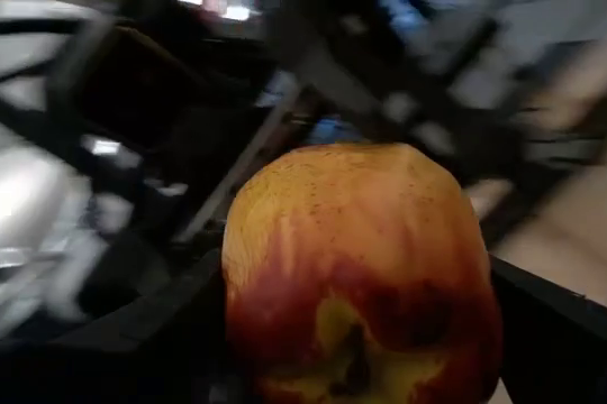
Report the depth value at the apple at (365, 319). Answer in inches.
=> Approximately 2.8 inches.
